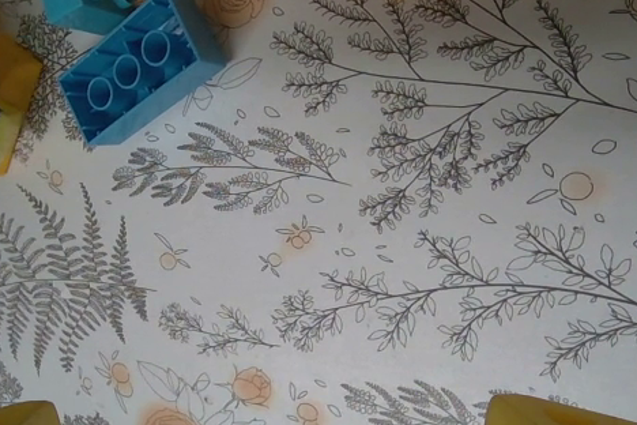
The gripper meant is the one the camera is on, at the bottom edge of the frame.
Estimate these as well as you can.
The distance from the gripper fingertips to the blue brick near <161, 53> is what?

15.4 cm.

